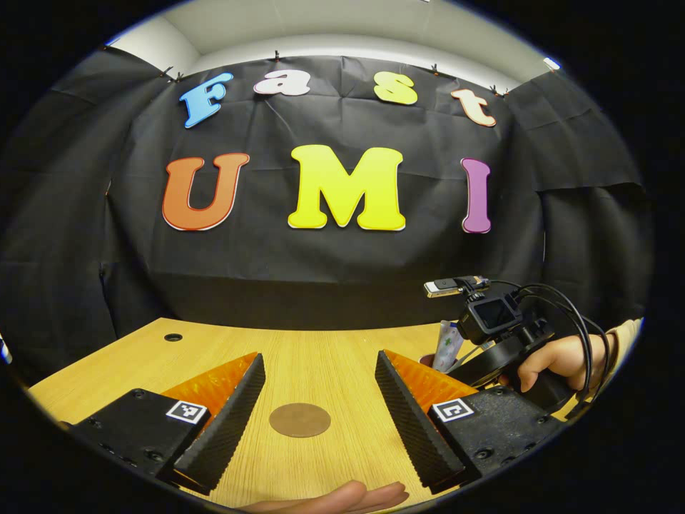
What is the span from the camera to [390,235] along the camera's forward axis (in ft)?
2.240

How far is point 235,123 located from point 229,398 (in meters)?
0.831

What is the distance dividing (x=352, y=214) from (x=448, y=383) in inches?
23.95

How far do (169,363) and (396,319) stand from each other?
2.185ft

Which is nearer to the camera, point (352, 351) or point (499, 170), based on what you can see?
point (352, 351)

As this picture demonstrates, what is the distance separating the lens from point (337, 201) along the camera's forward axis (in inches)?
25.38

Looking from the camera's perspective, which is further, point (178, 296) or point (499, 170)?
point (499, 170)

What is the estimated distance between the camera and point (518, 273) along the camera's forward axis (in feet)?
2.283

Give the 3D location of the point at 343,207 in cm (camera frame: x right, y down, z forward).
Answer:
(0.5, -16.4, 64.9)

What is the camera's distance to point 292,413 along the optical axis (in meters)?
0.267

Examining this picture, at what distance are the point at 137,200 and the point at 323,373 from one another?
743mm

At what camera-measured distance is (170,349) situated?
1.242 ft

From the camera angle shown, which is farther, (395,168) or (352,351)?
(395,168)

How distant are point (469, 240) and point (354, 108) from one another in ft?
2.205

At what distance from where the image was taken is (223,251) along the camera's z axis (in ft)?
1.882

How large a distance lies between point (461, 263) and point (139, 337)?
1.029 m

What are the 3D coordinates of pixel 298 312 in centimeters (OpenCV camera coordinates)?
(-12.8, 18.5, 64.4)

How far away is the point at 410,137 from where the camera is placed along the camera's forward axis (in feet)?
2.231

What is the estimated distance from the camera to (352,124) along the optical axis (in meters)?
0.651

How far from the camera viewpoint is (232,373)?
0.340 feet

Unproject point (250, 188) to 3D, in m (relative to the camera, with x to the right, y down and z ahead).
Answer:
(-0.262, -0.228, 0.598)
